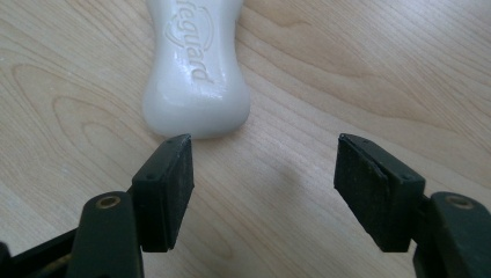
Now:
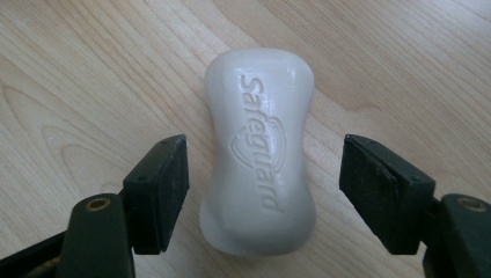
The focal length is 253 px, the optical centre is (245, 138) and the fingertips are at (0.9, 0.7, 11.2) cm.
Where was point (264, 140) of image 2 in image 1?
[193, 25]
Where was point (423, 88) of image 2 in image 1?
[347, 8]
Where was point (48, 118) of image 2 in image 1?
out of view
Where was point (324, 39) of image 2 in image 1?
out of view
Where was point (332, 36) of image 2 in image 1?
out of view
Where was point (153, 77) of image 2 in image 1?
[102, 4]
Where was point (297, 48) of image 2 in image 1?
out of view
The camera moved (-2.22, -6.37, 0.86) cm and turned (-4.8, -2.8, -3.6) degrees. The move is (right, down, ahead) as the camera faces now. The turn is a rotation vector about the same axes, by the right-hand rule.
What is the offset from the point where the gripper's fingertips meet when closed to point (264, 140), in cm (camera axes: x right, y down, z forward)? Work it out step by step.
In image 1: (193, 25)
Lens distortion: small
With the camera's turn undone = (193, 25) rotated by (4.8, 2.8, 3.6) degrees = (212, -3)
Disparity in y = -3 − 140 = -143 px
Pixels from centre = -3 − 138 = -141 px
Depth = (focal length × move down − pixels from centre × move ahead) ÷ disparity = (253 × (-6.37) − (-141) × 0.86) ÷ (-143) = (-1611.61 − (-121.26)) ÷ (-143) = -1490.35 ÷ (-143) = 10.4 cm
Right of the camera = (x − centre x) × depth ÷ focal length = (264 − 245) × 10.4 ÷ 253 = 0.8 cm
Down from the camera = (y − centre y) × depth ÷ focal length = (140 − 138) × 10.4 ÷ 253 = 0.1 cm
Offset = (right, down, depth) − fingertips = (0.8, 0.1, 10.4) − (0.9, 0.7, 11.2) = (-0.1, -0.6, -0.8) cm
Is that point where the fingertips would close? yes
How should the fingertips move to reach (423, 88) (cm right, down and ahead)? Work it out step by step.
In image 1: (347, 8)
Lens distortion: small
With the camera's turn undone = (347, 8) rotated by (4.8, 2.8, 3.6) degrees = (376, -16)
Disparity in y = -16 − 88 = -104 px
Pixels from centre = -16 − 138 = -154 px
Depth = (focal length × move down − pixels from centre × move ahead) ÷ disparity = (253 × (-6.37) − (-154) × 0.86) ÷ (-104) = (-1611.61 − (-132.44)) ÷ (-104) = -1479.17 ÷ (-104) = 14.2 cm
Right of the camera = (x − centre x) × depth ÷ focal length = (423 − 245) × 14.2 ÷ 253 = 10.0 cm
Down from the camera = (y − centre y) × depth ÷ focal length = (88 − 138) × 14.2 ÷ 253 = -2.8 cm
Offset = (right, down, depth) − fingertips = (10.0, -2.8, 14.2) − (0.9, 0.7, 11.2) = (9.1, -3.5, 3.0) cm
Is that point where the fingertips would close? no
